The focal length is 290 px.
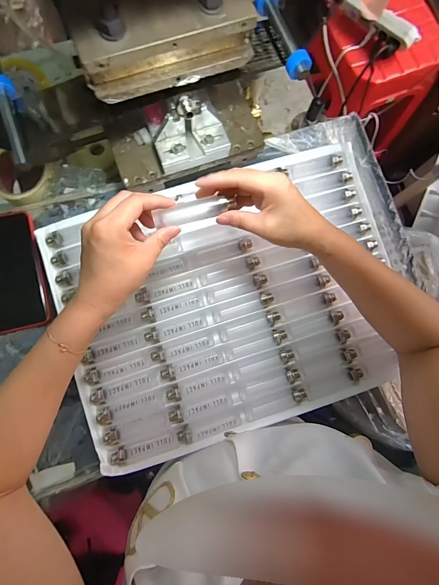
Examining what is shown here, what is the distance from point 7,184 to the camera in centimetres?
48.2

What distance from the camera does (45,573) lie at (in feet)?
0.68

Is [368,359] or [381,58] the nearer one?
[368,359]

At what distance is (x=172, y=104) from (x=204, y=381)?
1.106ft

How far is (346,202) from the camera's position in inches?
16.50

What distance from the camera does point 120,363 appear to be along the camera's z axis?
37.0cm

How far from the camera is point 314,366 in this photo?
0.40 meters

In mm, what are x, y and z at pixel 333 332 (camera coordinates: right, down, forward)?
(158, 56, 401)

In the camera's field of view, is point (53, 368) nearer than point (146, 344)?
Yes

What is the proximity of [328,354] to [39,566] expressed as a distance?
0.36 m

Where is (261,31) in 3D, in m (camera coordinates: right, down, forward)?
(0.050, -0.312, 0.346)

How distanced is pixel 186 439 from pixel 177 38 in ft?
1.42

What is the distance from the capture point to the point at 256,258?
1.318ft

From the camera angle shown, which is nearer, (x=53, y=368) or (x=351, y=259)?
(x=53, y=368)

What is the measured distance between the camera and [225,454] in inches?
11.97

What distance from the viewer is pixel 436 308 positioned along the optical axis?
12.10 inches

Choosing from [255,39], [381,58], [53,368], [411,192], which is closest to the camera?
[53,368]

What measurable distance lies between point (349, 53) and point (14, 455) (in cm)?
101.4

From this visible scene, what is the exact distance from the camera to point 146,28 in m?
0.27

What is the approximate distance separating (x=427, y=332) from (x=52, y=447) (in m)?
0.48

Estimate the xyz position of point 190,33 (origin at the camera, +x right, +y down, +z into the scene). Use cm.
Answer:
(-2.7, -23.8, 26.6)

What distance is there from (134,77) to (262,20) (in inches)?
7.12

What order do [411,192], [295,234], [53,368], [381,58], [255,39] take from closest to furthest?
[53,368] → [295,234] → [255,39] → [381,58] → [411,192]
